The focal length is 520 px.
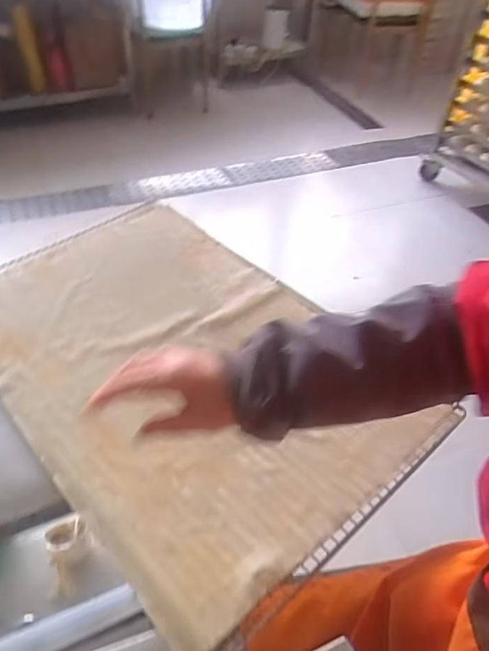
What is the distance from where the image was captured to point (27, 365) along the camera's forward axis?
2.034 ft

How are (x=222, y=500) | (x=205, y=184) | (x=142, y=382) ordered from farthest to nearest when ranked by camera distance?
(x=205, y=184)
(x=222, y=500)
(x=142, y=382)

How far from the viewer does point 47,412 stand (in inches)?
22.54

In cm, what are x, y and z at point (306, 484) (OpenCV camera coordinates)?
(6.4, 16.3, 52.7)

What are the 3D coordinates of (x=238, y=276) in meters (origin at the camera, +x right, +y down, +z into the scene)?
(-0.010, -0.072, 0.769)

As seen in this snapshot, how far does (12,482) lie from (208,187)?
2248 mm

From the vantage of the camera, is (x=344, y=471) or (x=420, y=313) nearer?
(x=420, y=313)

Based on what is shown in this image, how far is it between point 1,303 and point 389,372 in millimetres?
533

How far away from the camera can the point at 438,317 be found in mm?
453

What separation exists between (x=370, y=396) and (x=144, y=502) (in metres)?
0.240

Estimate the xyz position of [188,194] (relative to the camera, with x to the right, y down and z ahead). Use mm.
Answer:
(-282, -652, 2583)

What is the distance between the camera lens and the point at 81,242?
823 mm

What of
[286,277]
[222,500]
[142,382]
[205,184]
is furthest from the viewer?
[205,184]

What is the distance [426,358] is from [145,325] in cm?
37.9

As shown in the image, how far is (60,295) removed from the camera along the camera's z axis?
0.710m

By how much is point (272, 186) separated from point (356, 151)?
519mm

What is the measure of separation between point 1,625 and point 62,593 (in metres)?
0.141

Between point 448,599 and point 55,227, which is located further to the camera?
point 55,227

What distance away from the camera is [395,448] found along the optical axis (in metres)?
0.568

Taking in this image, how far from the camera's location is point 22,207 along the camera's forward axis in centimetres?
226.2

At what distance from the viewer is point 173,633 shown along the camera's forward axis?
0.427 metres

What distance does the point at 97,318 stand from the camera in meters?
0.685

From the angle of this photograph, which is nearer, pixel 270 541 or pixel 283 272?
pixel 270 541
